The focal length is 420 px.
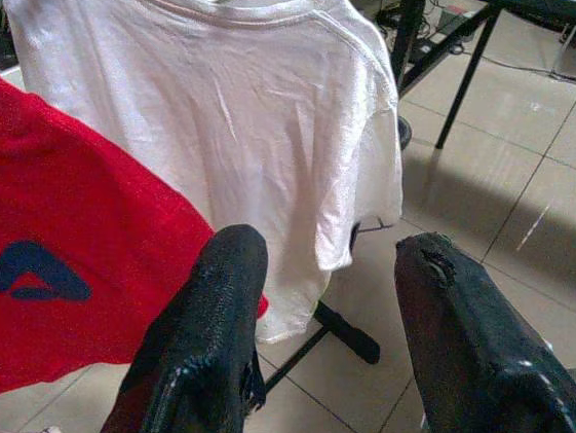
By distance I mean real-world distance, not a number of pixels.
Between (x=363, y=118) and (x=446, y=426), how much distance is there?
316mm

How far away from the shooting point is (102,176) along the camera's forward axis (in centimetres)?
24.8

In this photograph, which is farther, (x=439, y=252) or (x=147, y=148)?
(x=147, y=148)

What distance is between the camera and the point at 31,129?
0.23 m

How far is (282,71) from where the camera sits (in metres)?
0.36

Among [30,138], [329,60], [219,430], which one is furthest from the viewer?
[329,60]

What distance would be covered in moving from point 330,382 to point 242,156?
0.70 m

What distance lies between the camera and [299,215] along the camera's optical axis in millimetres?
451

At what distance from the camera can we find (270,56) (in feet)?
1.16

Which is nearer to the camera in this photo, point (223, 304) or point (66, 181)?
point (223, 304)

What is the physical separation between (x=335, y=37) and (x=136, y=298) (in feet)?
0.82

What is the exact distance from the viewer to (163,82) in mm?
397

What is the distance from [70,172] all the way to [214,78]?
0.17m

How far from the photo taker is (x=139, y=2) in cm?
35.4

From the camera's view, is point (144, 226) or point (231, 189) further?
point (231, 189)

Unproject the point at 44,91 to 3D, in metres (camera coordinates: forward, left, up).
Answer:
(0.402, 0.233, 0.120)

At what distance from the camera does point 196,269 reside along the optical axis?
3.12 inches

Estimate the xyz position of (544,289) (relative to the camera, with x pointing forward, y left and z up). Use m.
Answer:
(1.179, -0.735, -0.209)

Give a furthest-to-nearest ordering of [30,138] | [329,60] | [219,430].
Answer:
[329,60] → [30,138] → [219,430]

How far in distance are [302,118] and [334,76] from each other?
2.02 inches

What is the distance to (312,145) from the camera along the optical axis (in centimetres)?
39.2

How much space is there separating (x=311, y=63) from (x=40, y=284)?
271 mm

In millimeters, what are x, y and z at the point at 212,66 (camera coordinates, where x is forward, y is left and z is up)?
(371, 67, 133)
